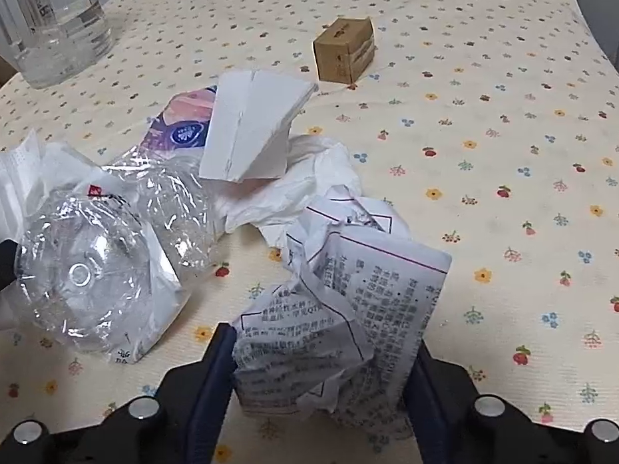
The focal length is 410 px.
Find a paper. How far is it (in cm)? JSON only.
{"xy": [255, 106], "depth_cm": 15.8}
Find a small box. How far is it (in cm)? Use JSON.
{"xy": [345, 49], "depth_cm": 25.0}
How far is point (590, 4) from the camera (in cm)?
45.2
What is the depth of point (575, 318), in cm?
14.2
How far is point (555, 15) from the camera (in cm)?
34.9
